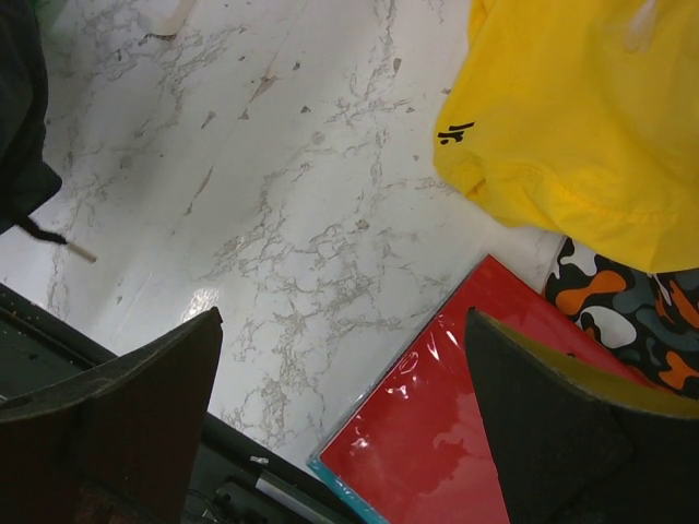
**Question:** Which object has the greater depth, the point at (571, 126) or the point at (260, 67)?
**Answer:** The point at (260, 67).

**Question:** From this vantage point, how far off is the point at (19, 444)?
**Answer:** 5.8 cm.

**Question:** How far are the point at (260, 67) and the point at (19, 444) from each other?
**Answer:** 43.1 cm.

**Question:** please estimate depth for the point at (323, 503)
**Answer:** 39.8 cm.

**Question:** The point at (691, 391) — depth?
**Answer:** 34.9 cm.

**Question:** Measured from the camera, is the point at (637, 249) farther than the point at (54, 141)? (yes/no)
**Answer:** No.

